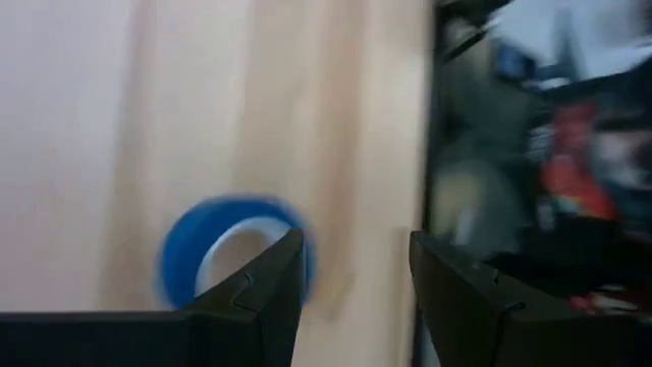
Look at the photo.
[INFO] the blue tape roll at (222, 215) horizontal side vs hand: left
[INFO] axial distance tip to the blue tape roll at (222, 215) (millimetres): 32
